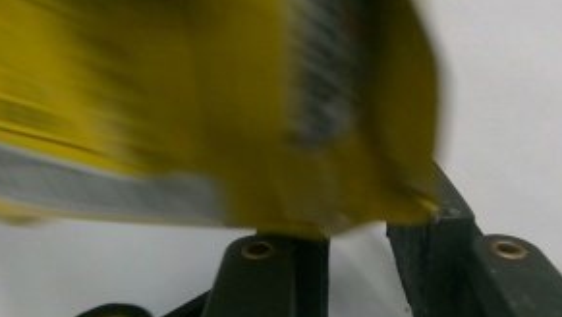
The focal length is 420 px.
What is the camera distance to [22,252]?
145mm

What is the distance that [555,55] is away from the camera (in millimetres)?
147

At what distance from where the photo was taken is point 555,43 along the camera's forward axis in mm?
150

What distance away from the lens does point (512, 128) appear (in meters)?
0.133

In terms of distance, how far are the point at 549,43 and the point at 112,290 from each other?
0.175 m

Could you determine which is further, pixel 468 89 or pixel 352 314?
pixel 468 89

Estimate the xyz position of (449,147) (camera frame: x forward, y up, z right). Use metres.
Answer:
(0.133, 0.004, 0.055)

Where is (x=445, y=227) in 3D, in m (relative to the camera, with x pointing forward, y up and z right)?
(0.070, -0.012, 0.028)

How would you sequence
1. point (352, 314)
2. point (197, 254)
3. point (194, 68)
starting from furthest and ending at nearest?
point (197, 254) → point (352, 314) → point (194, 68)

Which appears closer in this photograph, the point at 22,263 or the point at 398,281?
the point at 398,281

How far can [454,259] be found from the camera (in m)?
0.072

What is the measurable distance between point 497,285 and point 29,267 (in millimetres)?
138

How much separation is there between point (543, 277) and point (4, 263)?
154 millimetres

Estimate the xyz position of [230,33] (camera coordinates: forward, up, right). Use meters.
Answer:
(0.050, 0.014, -0.006)

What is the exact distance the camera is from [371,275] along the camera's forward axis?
4.52 inches

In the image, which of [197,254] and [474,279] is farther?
[197,254]

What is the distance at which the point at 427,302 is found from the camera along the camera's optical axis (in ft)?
0.246

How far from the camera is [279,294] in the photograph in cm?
6.1

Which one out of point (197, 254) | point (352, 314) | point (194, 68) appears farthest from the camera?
point (197, 254)

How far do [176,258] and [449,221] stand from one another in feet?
0.290

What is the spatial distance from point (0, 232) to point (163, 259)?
61 mm

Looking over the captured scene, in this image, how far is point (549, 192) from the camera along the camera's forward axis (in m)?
0.117

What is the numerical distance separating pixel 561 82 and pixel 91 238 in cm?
16.8
